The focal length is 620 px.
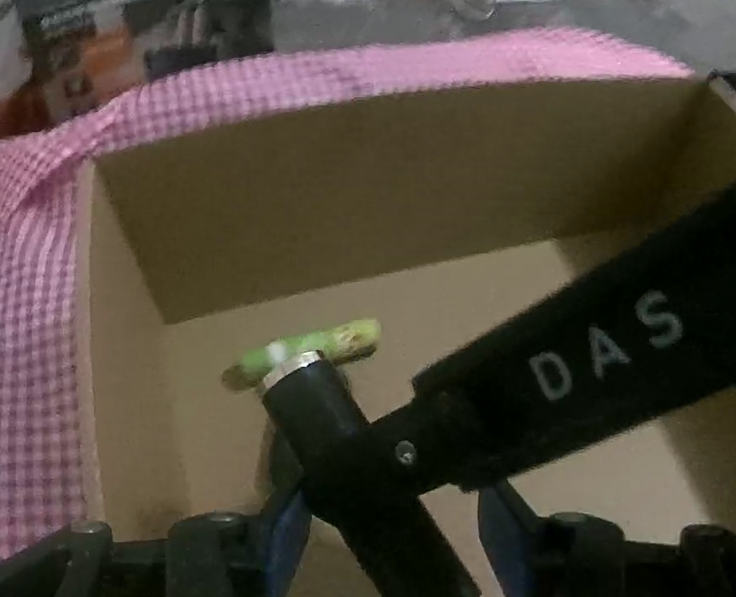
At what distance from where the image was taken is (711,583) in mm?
70

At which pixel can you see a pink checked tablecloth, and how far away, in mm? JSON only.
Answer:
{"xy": [25, 309], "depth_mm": 307}

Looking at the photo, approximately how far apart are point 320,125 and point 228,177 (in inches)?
1.72

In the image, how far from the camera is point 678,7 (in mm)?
1670

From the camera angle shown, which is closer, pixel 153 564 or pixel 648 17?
pixel 153 564

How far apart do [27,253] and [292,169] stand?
0.186 meters

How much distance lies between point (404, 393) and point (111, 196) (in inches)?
6.26

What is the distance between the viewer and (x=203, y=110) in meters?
0.387

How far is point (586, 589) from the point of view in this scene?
0.074 m

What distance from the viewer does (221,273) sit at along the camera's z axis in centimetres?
29.2

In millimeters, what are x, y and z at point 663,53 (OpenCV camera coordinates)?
(782, -675, 1447)

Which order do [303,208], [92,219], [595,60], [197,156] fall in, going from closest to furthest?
[92,219] → [197,156] → [303,208] → [595,60]

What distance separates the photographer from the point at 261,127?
24.0 cm

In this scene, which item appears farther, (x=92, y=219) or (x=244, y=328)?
(x=244, y=328)

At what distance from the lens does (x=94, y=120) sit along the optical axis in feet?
1.209

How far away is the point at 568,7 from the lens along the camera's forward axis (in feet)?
5.150

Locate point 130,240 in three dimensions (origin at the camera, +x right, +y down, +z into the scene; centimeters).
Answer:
(-10.4, -2.6, 25.8)

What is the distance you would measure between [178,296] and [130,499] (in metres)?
0.145
